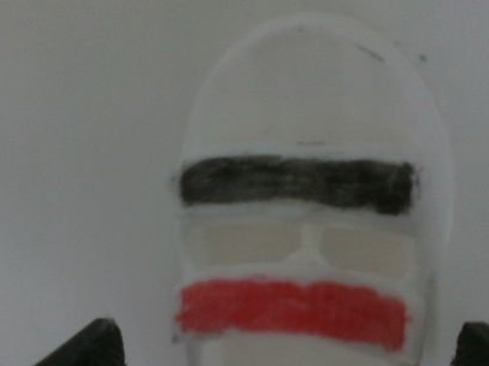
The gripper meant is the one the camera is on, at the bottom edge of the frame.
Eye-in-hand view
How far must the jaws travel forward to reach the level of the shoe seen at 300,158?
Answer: It's 2.0 cm.
